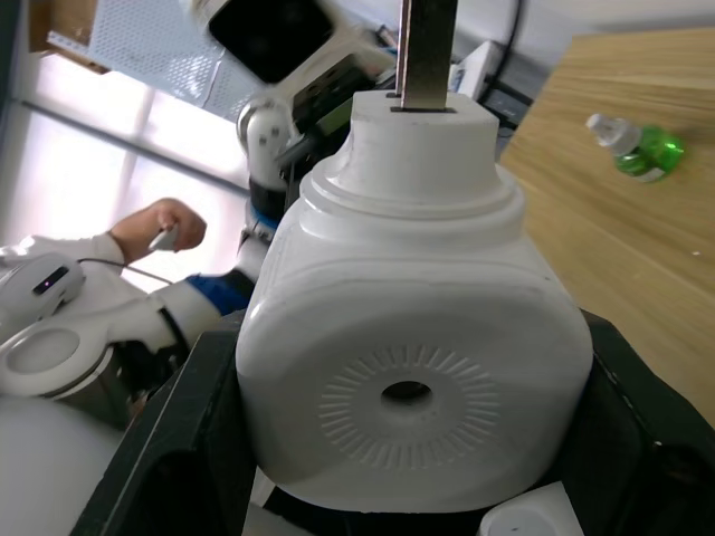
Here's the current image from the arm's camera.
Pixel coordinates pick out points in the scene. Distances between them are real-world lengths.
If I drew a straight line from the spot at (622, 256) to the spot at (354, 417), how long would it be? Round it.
16 inches

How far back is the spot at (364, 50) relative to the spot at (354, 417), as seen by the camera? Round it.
4 inches

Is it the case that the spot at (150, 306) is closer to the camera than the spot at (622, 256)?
Yep

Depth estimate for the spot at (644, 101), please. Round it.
17 inches

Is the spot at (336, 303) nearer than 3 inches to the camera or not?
Yep

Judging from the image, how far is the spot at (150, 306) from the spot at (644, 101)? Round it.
19 inches

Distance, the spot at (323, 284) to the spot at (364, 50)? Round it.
6 inches

